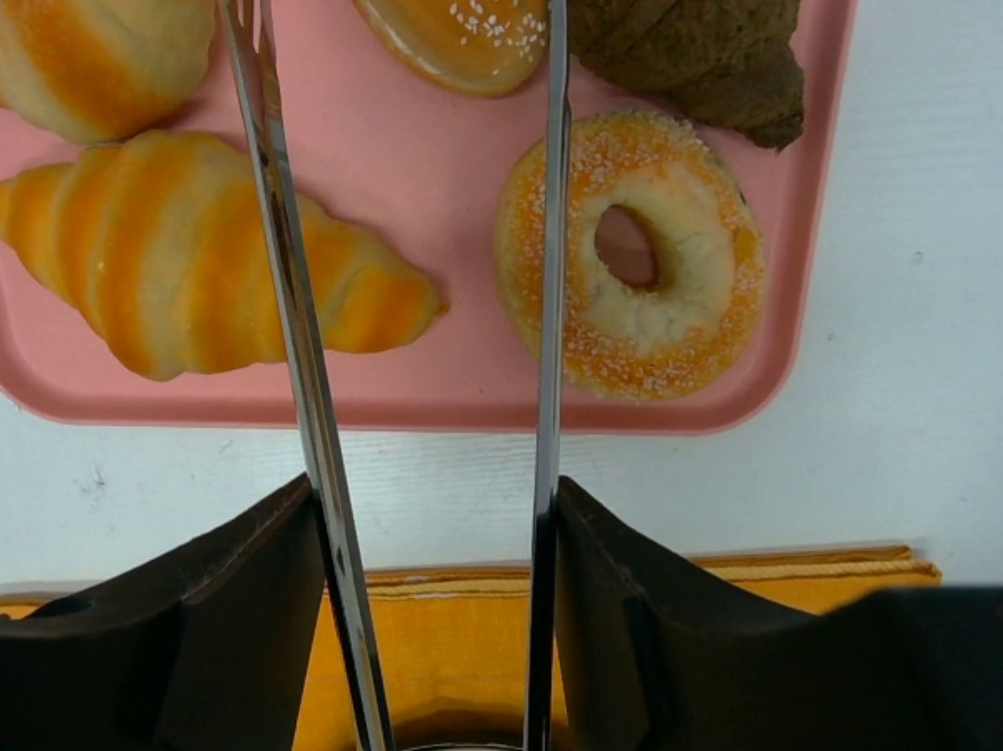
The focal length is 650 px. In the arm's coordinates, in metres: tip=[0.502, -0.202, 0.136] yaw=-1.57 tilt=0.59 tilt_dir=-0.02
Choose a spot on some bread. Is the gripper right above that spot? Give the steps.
Bread: pixel (454, 34)
Going straight down, the gripper lands at: (446, 374)
Offset right in the image ~ 0.003 m
Offset up in the image ~ 0.107 m
Image right, in the arm's axes = (cos(yaw), sin(yaw)) = (cos(-1.57), sin(-1.57)) = (0.001, -1.000)
Image up, in the arm's axes = (-sin(yaw), cos(yaw)) = (1.000, 0.001)
Move = offset right * image right + offset up * image up = 0.003 * (0.001, -1.000) + 0.107 * (1.000, 0.001) = (0.107, -0.003) m
New position = tip + move = (0.502, -0.202) + (0.107, -0.003) = (0.609, -0.205) m
Distance to move = sqrt(0.107**2 + (-0.003)**2) = 0.107 m
Lined up (within 0.02 m)? 0.107 >= 0.02, so no
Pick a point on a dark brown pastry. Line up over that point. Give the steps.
Dark brown pastry: pixel (695, 50)
Going straight down, the gripper lands at: (446, 374)
Offset right in the image ~ 0.069 m
Offset up in the image ~ 0.103 m
Image right, in the arm's axes = (cos(yaw), sin(yaw)) = (cos(-1.57), sin(-1.57)) = (0.001, -1.000)
Image up, in the arm's axes = (-sin(yaw), cos(yaw)) = (1.000, 0.001)
Move = offset right * image right + offset up * image up = 0.069 * (0.001, -1.000) + 0.103 * (1.000, 0.001) = (0.103, -0.069) m
New position = tip + move = (0.502, -0.202) + (0.103, -0.069) = (0.605, -0.271) m
Distance to move = sqrt(0.103**2 + (-0.069)**2) = 0.124 m
Already lined up (within 0.02 m)? 0.124 >= 0.02, so no
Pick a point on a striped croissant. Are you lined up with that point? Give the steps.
Striped croissant: pixel (170, 250)
Going straight down, the gripper lands at: (446, 374)
Offset right in the image ~ -0.081 m
Offset up in the image ~ 0.049 m
Image right, in the arm's axes = (cos(yaw), sin(yaw)) = (cos(-1.57), sin(-1.57)) = (0.001, -1.000)
Image up, in the arm's axes = (-sin(yaw), cos(yaw)) = (1.000, 0.001)
Move = offset right * image right + offset up * image up = -0.081 * (0.001, -1.000) + 0.049 * (1.000, 0.001) = (0.049, 0.081) m
New position = tip + move = (0.502, -0.202) + (0.049, 0.081) = (0.551, -0.121) m
Distance to move = sqrt(0.049**2 + 0.081**2) = 0.095 m
Lined up (within 0.02 m)? 0.095 >= 0.02, so no
